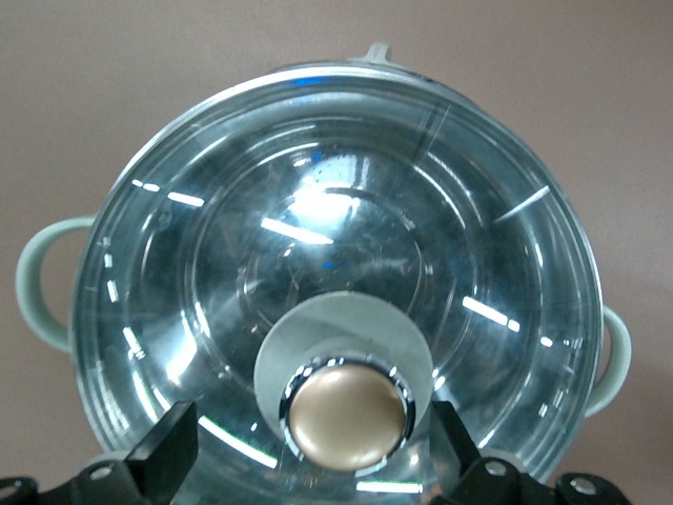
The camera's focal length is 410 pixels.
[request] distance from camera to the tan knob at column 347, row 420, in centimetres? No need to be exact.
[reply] I'd say 13 cm.
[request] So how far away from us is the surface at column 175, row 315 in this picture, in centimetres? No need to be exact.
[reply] It's about 21 cm away.
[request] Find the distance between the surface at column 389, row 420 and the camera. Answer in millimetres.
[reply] 131 mm from the camera.
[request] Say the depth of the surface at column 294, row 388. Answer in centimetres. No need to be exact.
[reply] 13 cm.
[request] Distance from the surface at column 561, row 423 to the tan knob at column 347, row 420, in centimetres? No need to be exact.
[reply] The distance is about 13 cm.
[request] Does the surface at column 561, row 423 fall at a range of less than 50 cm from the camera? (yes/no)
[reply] yes
